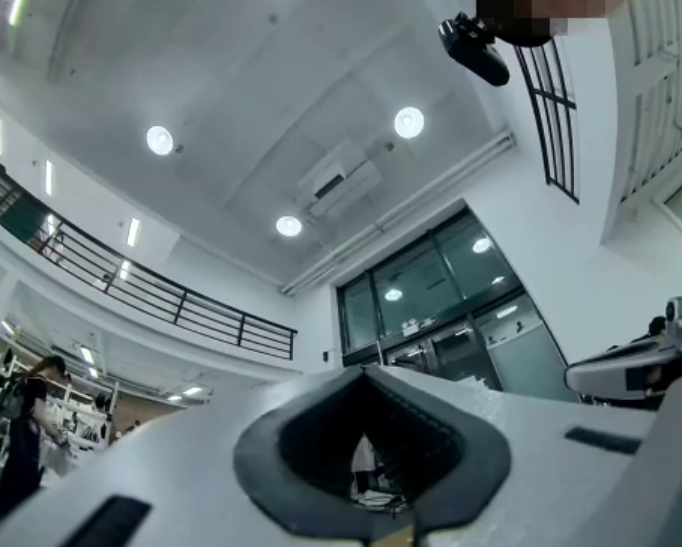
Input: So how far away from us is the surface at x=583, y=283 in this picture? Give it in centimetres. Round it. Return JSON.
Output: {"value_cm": 263}
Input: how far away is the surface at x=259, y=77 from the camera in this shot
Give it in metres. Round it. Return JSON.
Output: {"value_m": 3.61}
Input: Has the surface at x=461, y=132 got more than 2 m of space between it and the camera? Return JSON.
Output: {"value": true}
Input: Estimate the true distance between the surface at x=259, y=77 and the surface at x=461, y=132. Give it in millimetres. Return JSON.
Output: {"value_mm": 4798}
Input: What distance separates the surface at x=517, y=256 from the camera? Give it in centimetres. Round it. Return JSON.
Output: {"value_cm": 378}
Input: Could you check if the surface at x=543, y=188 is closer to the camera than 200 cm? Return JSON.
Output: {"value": false}
